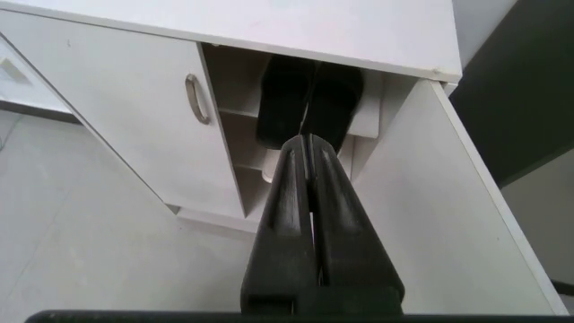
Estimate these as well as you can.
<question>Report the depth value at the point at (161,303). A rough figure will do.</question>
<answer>33 inches</answer>
